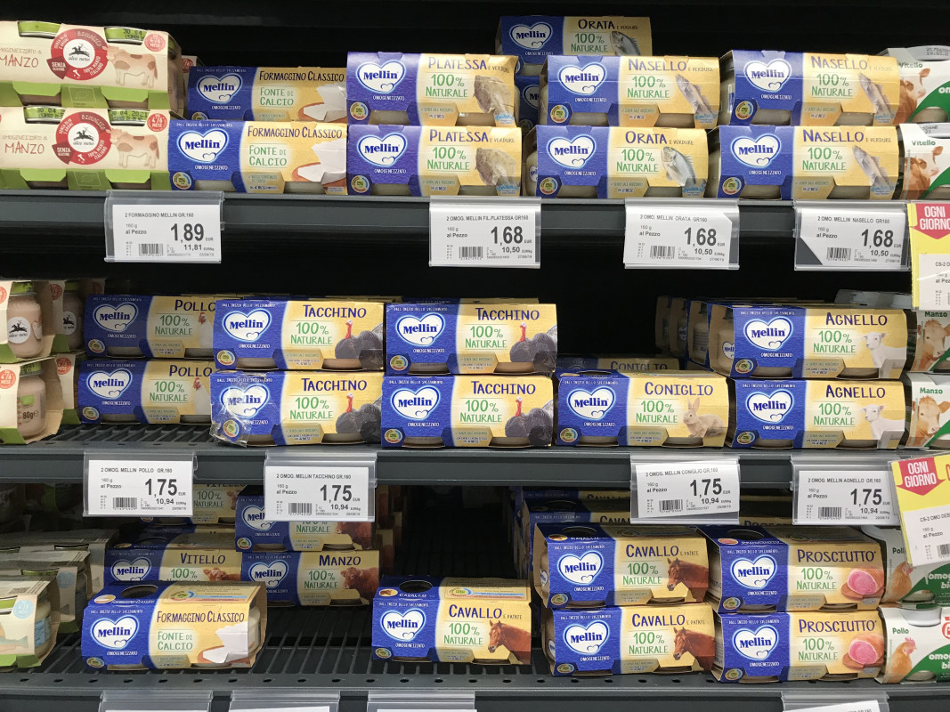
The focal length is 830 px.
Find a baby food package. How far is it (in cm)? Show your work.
Position in the image: (807, 341)
Edge pixels: (710, 339), (905, 343)
Apparent size = sqrt((905 - 710)^2 + (343 - 339)^2) = 195 px
Physical size ≈ 13.5 cm
Depth = focal length * physical size / apparent size = 830 * 13.5 / 195 = 57.5 cm
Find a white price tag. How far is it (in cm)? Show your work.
Position in the image: (681, 235)
Edge pixels: (625, 233), (738, 236)
Apparent size = sqrt((738 - 625)^2 + (236 - 233)^2) = 113 px
Physical size ≈ 7.4 cm
Depth = focal length * physical size / apparent size = 830 * 7.4 / 113 = 54.4 cm
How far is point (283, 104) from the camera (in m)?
0.610
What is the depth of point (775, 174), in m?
0.561
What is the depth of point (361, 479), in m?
0.544
